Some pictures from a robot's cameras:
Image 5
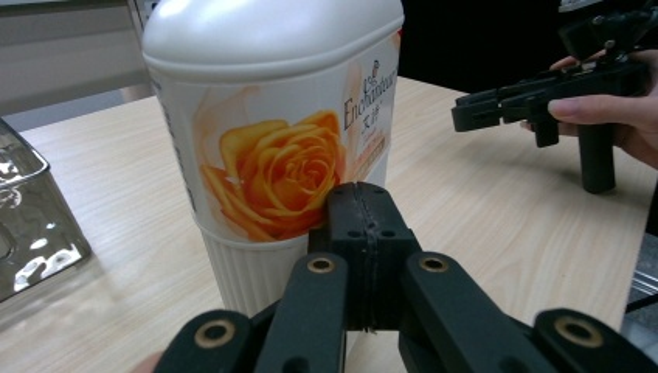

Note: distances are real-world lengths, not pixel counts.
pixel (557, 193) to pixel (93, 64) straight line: 1.664 meters.
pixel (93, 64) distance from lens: 1.370 meters.
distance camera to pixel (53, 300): 0.230 meters.
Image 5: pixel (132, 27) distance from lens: 1.403 meters.
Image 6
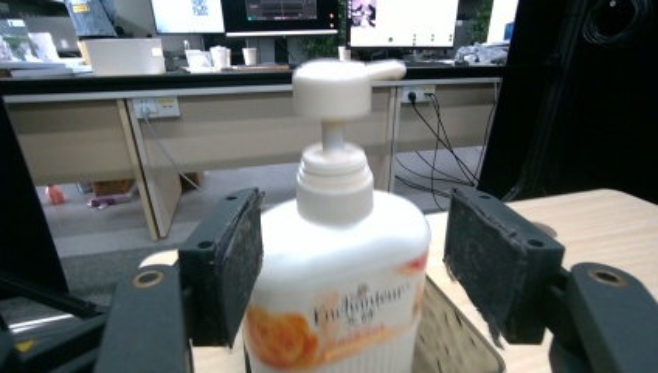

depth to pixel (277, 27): 1.724 meters.
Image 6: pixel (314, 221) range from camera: 0.164 meters.
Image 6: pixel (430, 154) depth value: 1.944 meters.
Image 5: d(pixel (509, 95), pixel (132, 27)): 1.585 meters.
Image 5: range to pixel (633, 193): 0.311 meters.
